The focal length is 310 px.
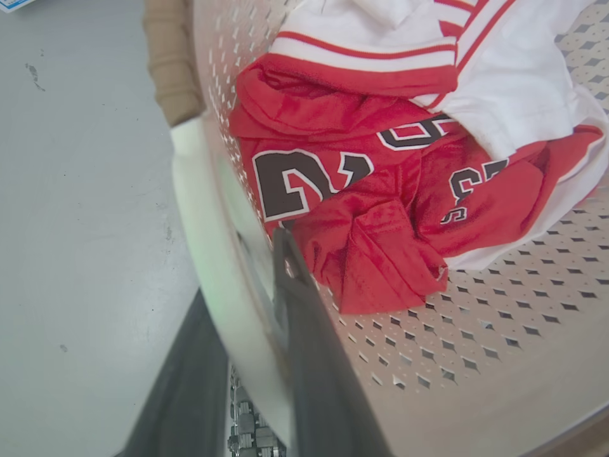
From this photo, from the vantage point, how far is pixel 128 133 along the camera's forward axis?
0.420m

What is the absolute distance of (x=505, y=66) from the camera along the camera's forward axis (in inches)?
9.12

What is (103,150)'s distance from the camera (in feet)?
1.363

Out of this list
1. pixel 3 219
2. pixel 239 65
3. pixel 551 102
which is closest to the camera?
pixel 239 65

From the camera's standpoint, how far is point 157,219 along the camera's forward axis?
44.5cm

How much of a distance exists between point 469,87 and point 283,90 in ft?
0.430

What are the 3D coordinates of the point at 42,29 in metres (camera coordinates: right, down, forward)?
(-0.357, -0.274, 0.364)

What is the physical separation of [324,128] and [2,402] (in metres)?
0.560

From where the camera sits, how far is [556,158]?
0.264 m

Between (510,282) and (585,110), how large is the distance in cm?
15.4

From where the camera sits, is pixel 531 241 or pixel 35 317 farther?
pixel 35 317

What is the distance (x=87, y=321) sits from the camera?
43.2 cm

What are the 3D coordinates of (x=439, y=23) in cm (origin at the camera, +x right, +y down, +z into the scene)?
(8.5, -12.9, 19.8)

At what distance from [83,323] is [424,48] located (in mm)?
536

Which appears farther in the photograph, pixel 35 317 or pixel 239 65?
pixel 35 317

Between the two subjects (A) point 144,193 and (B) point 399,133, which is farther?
(A) point 144,193

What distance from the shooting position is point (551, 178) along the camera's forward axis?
0.264 m

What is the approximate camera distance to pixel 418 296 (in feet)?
0.858

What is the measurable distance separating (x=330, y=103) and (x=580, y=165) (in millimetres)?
215

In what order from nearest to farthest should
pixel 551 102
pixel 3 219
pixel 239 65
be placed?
1. pixel 239 65
2. pixel 551 102
3. pixel 3 219

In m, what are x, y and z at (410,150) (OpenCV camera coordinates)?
(0.074, -0.055, 0.228)

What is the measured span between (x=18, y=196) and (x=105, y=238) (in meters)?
0.138

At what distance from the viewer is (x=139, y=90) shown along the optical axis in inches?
16.24
